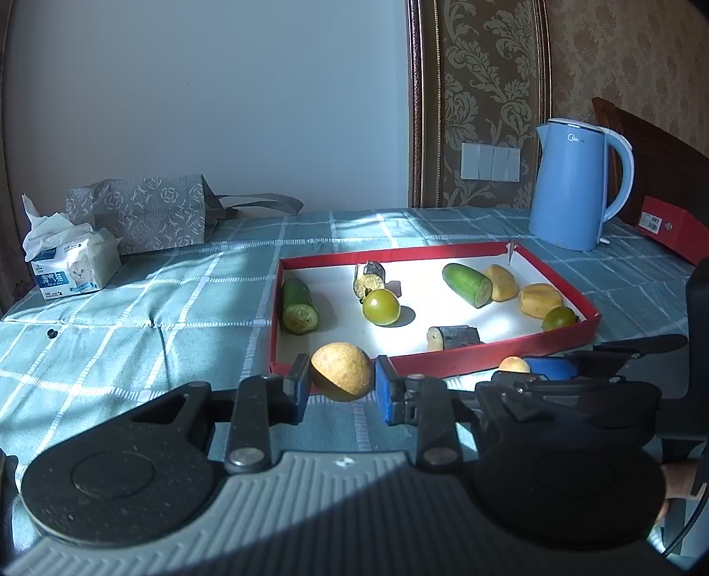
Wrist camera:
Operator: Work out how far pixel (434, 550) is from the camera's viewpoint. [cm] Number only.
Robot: 3.6
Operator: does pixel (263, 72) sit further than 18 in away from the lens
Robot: Yes
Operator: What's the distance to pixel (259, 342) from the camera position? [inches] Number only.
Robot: 11.8
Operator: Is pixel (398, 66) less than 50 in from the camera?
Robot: Yes
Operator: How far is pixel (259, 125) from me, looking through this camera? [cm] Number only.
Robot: 70.1
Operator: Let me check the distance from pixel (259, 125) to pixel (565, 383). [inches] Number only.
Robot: 30.3
